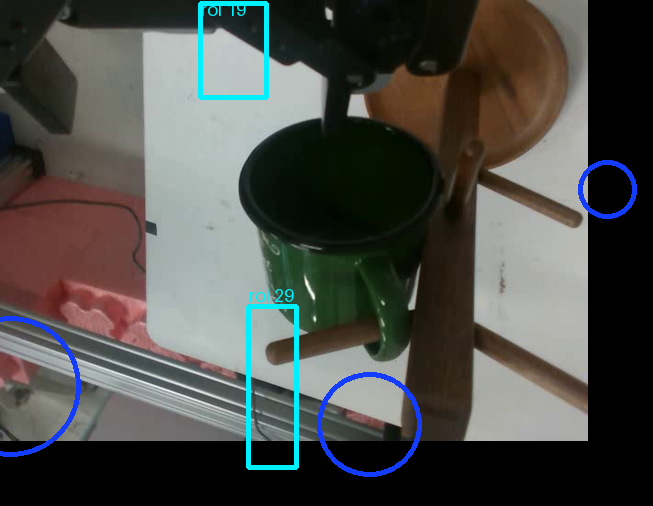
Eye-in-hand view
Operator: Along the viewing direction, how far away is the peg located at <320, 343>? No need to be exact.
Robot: 0.22 m
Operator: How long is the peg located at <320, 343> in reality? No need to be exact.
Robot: 0.05 m
